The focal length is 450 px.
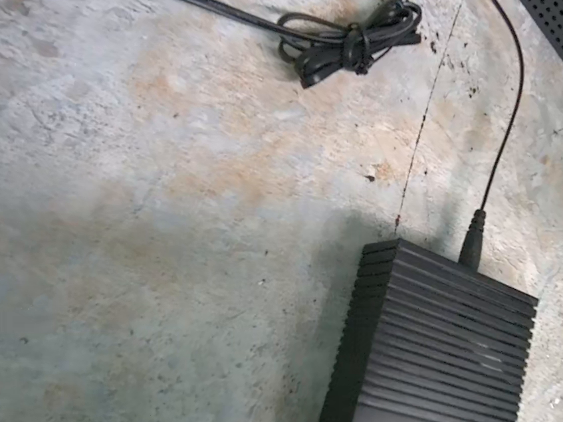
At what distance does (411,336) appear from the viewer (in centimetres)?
13.7

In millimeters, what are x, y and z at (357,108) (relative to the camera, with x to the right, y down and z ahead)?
(31, -38, 177)

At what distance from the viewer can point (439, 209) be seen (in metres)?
0.179

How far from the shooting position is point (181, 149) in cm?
15.9

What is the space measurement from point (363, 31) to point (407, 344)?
0.102 metres

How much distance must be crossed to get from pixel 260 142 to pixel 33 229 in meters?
0.068

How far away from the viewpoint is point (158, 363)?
0.481 ft

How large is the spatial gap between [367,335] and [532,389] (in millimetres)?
98

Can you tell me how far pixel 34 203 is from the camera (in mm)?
148

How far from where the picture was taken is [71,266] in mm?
147

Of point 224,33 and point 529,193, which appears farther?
point 529,193

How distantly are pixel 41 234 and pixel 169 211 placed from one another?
0.032 meters

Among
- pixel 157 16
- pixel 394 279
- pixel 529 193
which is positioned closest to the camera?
pixel 394 279

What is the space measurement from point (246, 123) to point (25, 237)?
6.9 centimetres

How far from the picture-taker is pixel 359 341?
143 mm

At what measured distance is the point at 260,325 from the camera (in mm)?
155

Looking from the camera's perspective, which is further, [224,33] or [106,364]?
[224,33]

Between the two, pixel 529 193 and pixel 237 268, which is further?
pixel 529 193

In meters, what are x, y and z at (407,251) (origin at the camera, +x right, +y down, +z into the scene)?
(0.042, 0.013, 0.141)

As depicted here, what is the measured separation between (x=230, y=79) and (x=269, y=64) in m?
0.016

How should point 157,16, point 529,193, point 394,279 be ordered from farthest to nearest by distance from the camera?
1. point 529,193
2. point 157,16
3. point 394,279

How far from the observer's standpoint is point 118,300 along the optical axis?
147mm

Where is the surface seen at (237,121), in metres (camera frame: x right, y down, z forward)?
(-0.013, -0.028, 0.165)
